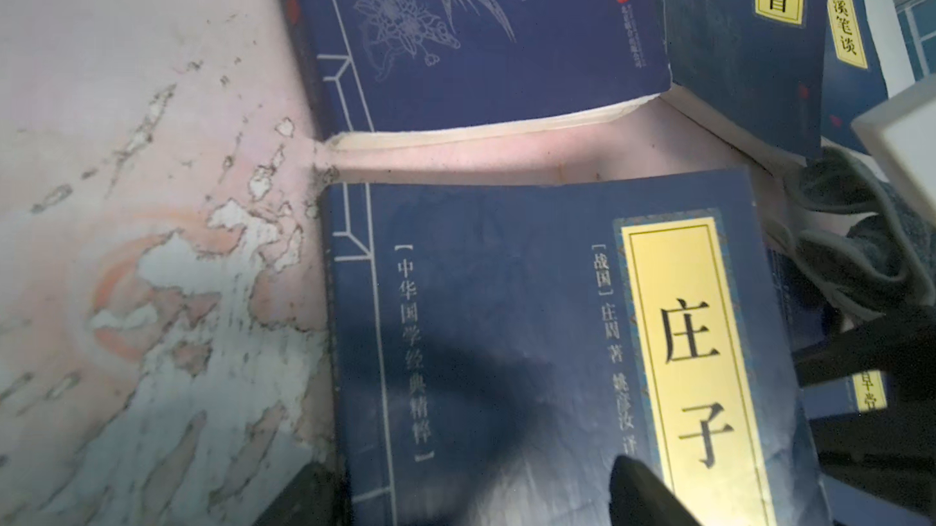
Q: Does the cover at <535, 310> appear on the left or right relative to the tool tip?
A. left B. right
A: B.
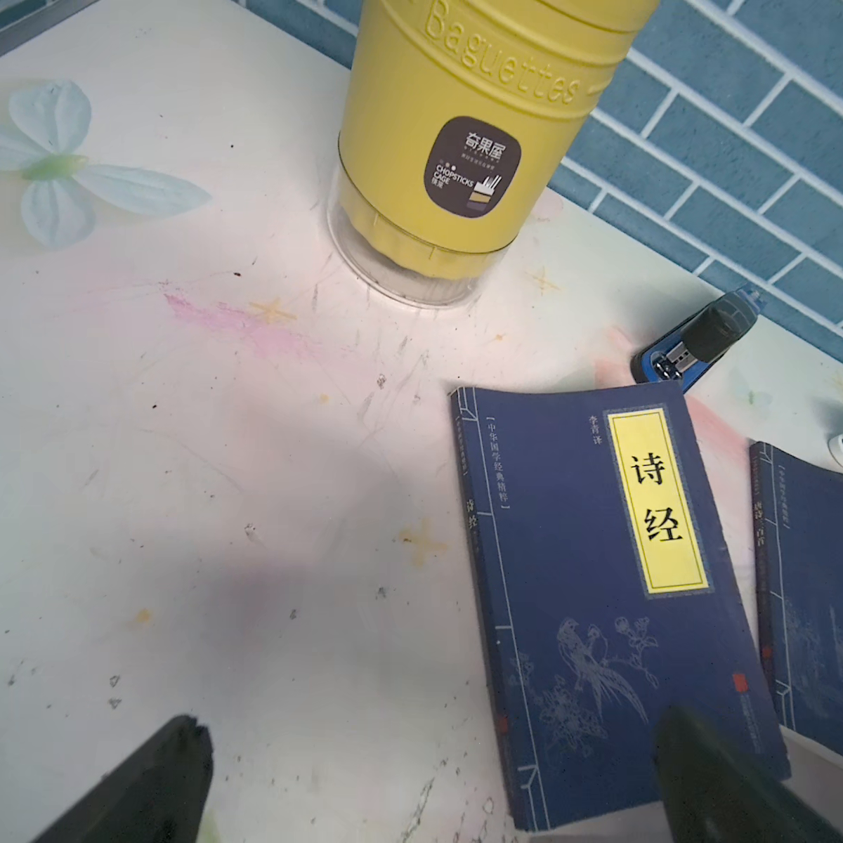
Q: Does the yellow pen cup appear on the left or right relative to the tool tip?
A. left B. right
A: B.
